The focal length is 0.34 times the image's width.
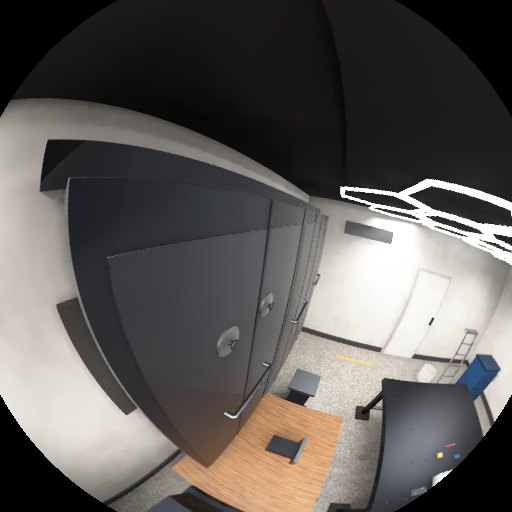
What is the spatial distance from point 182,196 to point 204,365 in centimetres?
34.9

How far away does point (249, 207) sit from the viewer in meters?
0.365

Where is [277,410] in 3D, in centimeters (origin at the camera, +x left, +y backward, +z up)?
(-20.4, -119.9, -146.5)

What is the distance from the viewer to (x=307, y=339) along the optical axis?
11.773 feet

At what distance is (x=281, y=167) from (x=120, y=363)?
1.560m

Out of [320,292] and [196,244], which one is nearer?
[196,244]

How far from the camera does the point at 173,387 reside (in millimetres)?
245

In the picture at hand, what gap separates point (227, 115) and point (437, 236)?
4011 millimetres

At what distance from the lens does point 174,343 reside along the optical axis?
0.789ft

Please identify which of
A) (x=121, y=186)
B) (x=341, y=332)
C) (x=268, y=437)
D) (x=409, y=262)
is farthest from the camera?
(x=341, y=332)

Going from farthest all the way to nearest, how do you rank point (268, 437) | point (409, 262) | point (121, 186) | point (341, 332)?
point (341, 332) → point (409, 262) → point (268, 437) → point (121, 186)

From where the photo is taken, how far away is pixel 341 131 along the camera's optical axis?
52.3 cm

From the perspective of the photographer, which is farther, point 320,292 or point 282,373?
point 320,292

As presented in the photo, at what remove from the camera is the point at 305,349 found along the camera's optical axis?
326.7cm

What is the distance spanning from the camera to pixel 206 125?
2.069 ft

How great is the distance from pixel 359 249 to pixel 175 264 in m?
3.501

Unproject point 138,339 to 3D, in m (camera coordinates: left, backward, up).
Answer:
(0.155, -0.177, -0.110)

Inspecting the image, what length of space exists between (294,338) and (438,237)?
134.57 inches

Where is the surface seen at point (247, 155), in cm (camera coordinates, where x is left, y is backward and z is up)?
(6.1, -111.7, 72.2)

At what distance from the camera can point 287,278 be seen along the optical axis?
802mm

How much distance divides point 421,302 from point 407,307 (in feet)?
1.154

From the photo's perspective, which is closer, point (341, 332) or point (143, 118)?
point (143, 118)

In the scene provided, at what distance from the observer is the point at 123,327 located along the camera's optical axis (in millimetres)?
157
